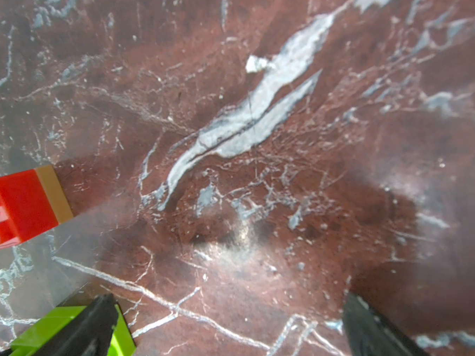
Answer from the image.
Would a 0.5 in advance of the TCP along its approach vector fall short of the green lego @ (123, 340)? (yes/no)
yes
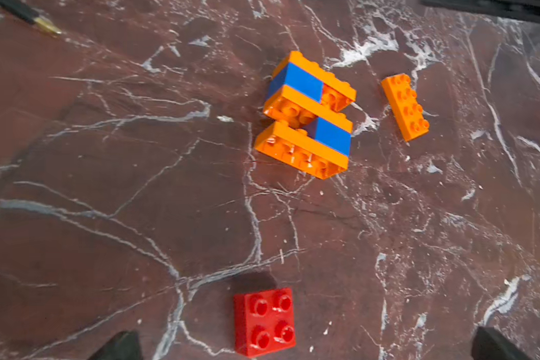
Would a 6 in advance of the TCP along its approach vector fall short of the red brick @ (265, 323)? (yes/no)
no
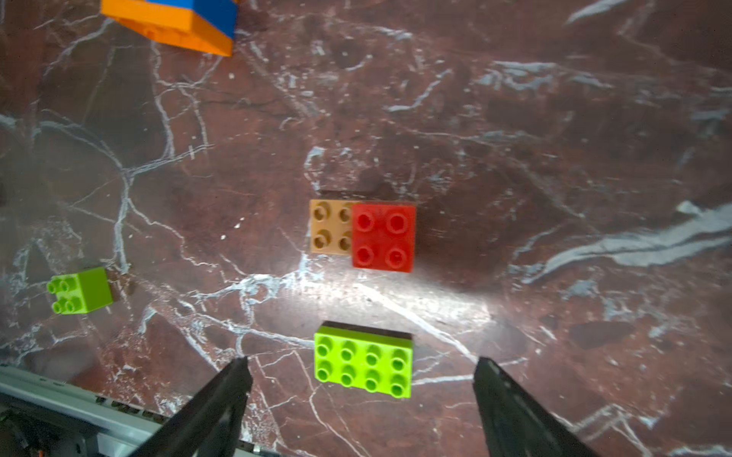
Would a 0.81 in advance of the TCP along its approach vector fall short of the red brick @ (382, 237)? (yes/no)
yes
